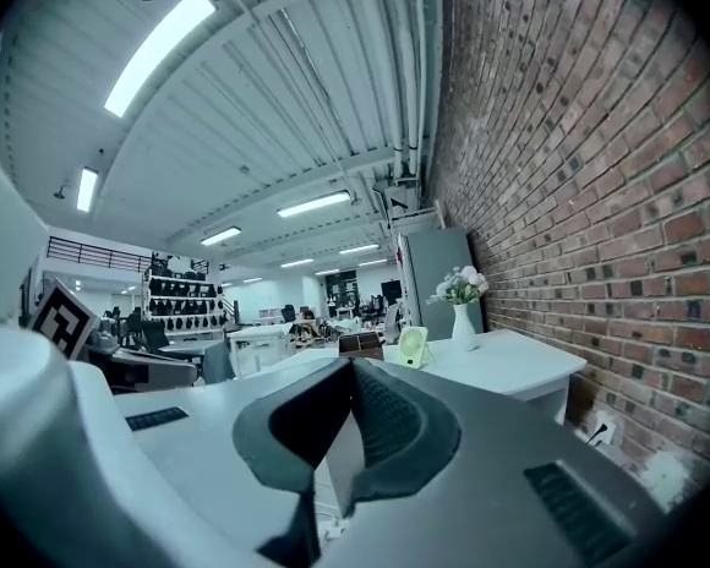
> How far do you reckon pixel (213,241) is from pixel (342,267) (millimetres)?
Around 2898 millimetres, point to point.
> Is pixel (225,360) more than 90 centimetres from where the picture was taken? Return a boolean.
true
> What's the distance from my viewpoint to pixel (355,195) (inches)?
107.3 inches, roughly.
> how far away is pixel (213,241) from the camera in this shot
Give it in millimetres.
Close to 3231 millimetres.
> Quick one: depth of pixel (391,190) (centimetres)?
Estimated at 254.0 centimetres.
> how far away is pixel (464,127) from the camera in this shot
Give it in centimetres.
I'd say 89.8 centimetres.
